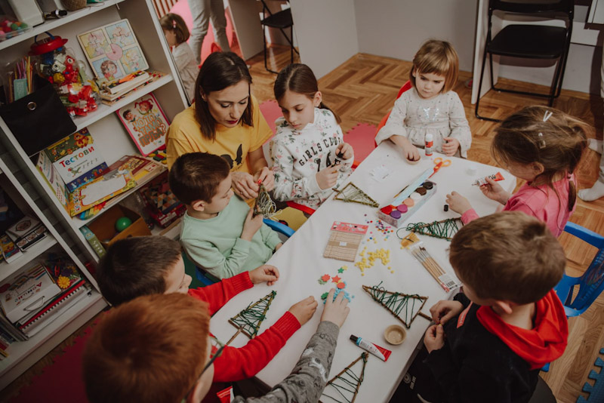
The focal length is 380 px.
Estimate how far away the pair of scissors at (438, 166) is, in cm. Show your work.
Opposite edges: (430, 175), (451, 162)
True size across the view ~ 11.8 cm
Size in pixels = sqrt((451 - 430)**2 + (175 - 162)**2) = 25 px
Depth = focal length * true size / size in pixels = 380 * 11.8 / 25 = 179.4 cm
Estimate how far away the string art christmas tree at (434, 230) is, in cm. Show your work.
Opposite edges: (406, 230), (462, 222)
True size across the view ~ 21.5 cm
Size in pixels = sqrt((462 - 406)**2 + (230 - 222)**2) = 57 px
Depth = focal length * true size / size in pixels = 380 * 21.5 / 57 = 143.3 cm
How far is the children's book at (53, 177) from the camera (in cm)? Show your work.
Opposite edges: (41, 151), (67, 210)
True size across the view ~ 34.3 cm
Size in pixels = sqrt((67 - 41)**2 + (210 - 151)**2) = 64 px
Depth = focal length * true size / size in pixels = 380 * 34.3 / 64 = 203.7 cm
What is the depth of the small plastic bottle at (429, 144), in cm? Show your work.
Opposite edges: (429, 133), (429, 156)
True size across the view ~ 11.0 cm
Size in pixels = 156 - 133 = 23 px
Depth = focal length * true size / size in pixels = 380 * 11.0 / 23 = 181.7 cm
